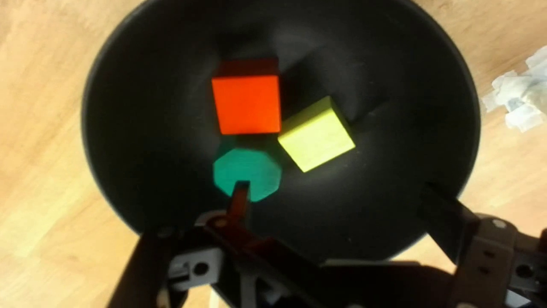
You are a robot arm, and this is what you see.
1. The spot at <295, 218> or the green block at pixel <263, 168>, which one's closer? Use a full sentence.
Looking at the green block at pixel <263, 168> and the spot at <295, 218>, what sits nearer the lens is the green block at pixel <263, 168>.
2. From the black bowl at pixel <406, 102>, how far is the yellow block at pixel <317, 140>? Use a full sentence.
Measured point to point, the black bowl at pixel <406, 102> and the yellow block at pixel <317, 140> are 2.0 in apart.
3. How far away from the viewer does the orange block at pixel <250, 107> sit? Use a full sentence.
The depth of the orange block at pixel <250, 107> is 6.2 in.
